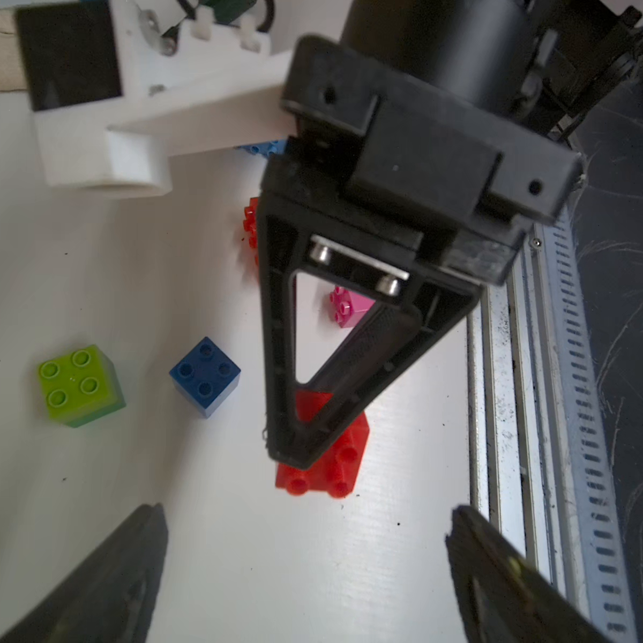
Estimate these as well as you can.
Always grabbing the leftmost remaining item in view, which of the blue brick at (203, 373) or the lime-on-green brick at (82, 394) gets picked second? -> the blue brick
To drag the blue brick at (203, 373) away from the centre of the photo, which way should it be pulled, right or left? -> left
